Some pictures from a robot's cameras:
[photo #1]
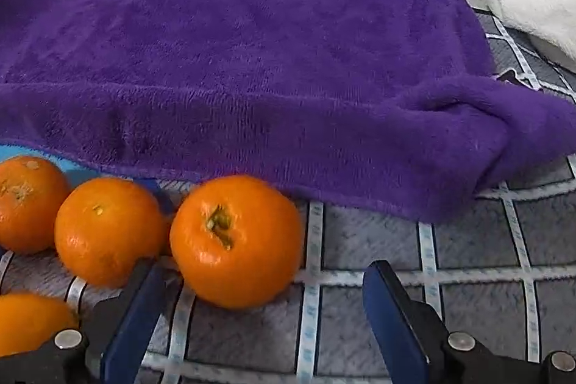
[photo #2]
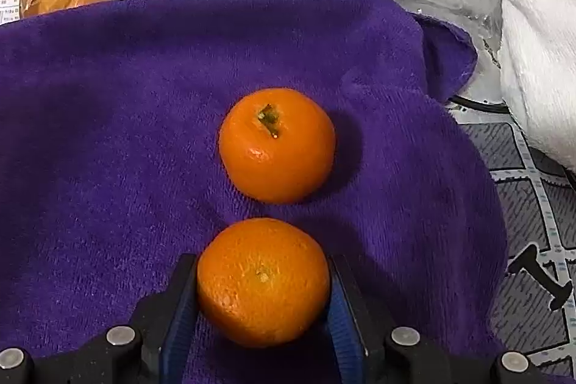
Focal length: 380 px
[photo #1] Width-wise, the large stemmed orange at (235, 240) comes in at 1.6 inches.
